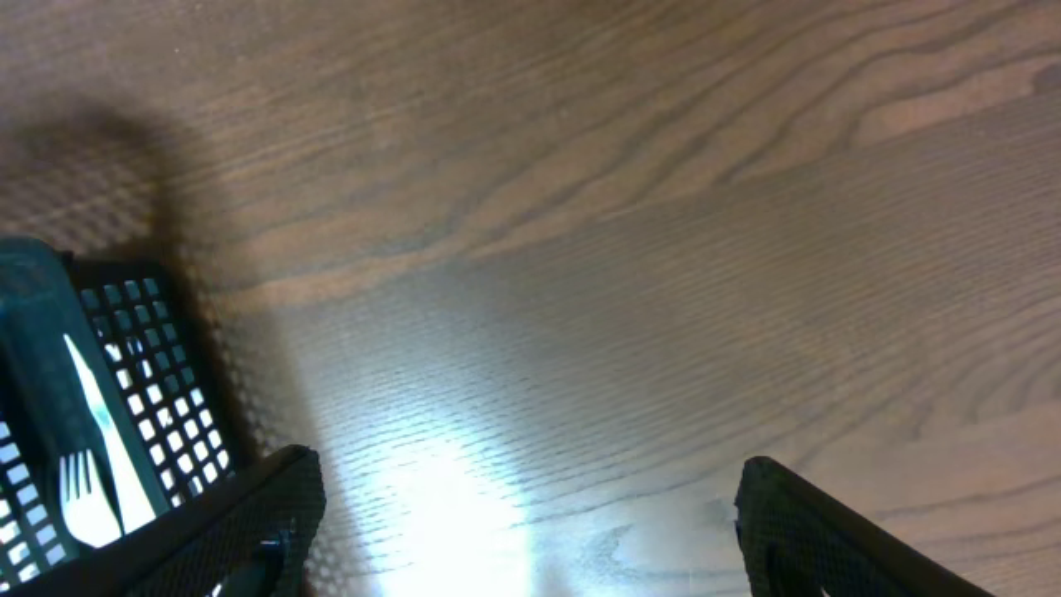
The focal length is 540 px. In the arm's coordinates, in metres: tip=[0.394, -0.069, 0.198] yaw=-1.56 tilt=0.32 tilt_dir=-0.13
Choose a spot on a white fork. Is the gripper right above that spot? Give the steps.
White fork: pixel (90, 519)
Spot straight below the gripper: (510, 315)
Offset right in the image ≈ -0.236 m
Offset up in the image ≈ -0.114 m
Image right, in the arm's axes = (cos(yaw), sin(yaw)) = (cos(-1.56), sin(-1.56)) = (0.011, -1.000)
Image up, in the arm's axes = (-sin(yaw), cos(yaw)) = (1.000, 0.011)
Move = offset right × image right + offset up × image up = -0.236 × (0.011, -1.000) + (-0.114) × (1.000, 0.011) = (-0.117, 0.235) m
New position = tip + move = (0.394, -0.069) + (-0.117, 0.235) = (0.277, 0.166) m
Distance to move = √((-0.117)² + 0.235²) = 0.263 m
Lined up (within 0.02 m)? 0.263 ≥ 0.02, so no
